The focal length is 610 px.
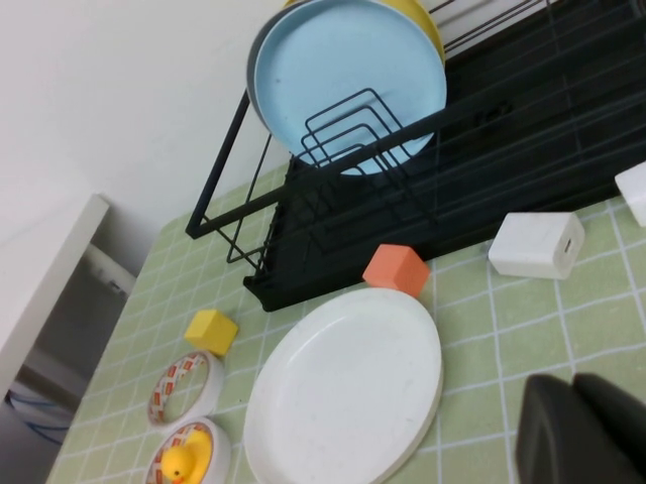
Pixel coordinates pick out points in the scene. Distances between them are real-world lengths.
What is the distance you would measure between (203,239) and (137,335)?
15.3 cm

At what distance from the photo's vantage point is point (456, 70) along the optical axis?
68.8 centimetres

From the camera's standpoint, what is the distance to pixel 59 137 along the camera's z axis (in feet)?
3.034

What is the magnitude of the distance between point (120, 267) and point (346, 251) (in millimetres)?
598

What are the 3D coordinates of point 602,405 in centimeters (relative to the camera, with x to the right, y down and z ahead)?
(4.6, 2.5, 10.0)

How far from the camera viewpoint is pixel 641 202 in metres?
0.436

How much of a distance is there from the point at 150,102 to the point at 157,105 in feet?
0.033

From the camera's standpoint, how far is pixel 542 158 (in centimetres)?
51.0

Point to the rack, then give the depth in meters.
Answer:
[525, 171], 0.509 meters

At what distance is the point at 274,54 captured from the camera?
60.3 cm

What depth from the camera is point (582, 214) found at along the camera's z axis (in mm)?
482

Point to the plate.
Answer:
[343, 394]

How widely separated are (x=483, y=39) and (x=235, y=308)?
0.413 m

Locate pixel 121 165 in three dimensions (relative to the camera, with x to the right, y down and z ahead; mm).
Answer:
(-307, -138, 947)

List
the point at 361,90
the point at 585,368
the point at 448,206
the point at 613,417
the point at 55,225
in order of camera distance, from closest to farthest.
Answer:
the point at 613,417 → the point at 585,368 → the point at 448,206 → the point at 361,90 → the point at 55,225

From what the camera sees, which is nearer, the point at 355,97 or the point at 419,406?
the point at 419,406

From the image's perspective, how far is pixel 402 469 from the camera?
1.434ft

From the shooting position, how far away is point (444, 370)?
46.6cm

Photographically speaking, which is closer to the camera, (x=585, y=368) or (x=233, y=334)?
(x=585, y=368)
